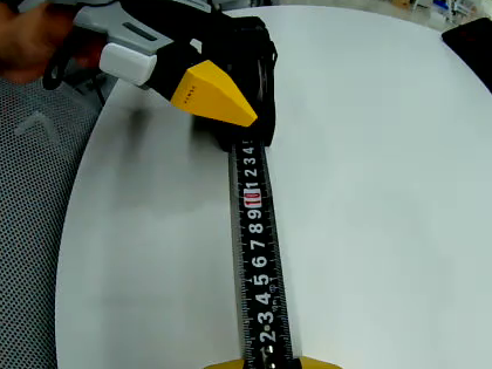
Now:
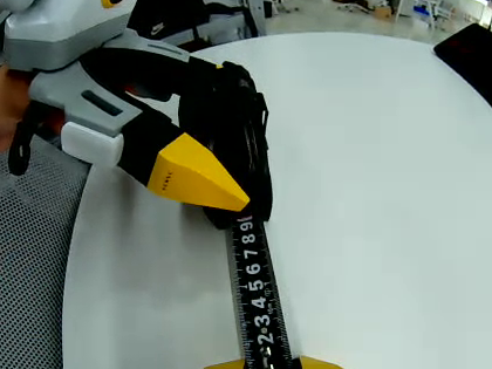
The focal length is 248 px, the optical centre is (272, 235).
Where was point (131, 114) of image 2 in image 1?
[165, 41]
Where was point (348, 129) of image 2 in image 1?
[350, 88]
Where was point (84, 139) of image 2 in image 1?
[122, 57]
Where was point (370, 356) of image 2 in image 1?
[358, 279]
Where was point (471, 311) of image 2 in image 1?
[455, 257]
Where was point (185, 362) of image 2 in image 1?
[180, 273]
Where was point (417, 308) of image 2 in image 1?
[403, 242]
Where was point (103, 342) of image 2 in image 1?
[100, 258]
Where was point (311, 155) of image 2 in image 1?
[314, 104]
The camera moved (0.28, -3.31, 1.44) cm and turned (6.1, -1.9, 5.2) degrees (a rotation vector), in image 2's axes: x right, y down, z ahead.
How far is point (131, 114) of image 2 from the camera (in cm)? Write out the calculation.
In image 1: (165, 41)
Lens distortion: too large to triangulate
Estimated depth ≈ 9.5 cm
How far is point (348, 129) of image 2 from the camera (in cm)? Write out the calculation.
In image 1: (350, 88)
Lens distortion: too large to triangulate
Estimated depth ≈ 20.1 cm
